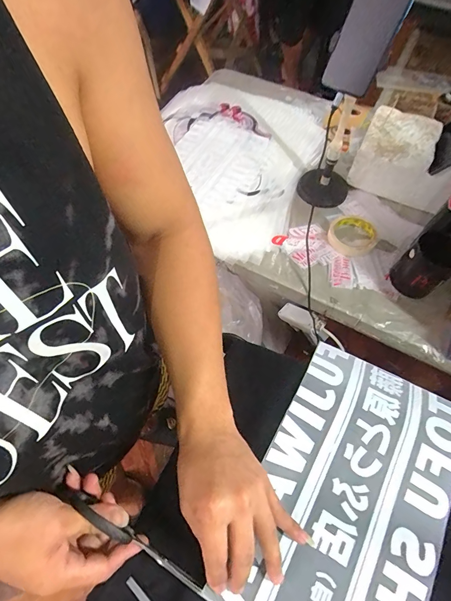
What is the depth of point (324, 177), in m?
0.609
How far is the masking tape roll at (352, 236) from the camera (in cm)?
65.0
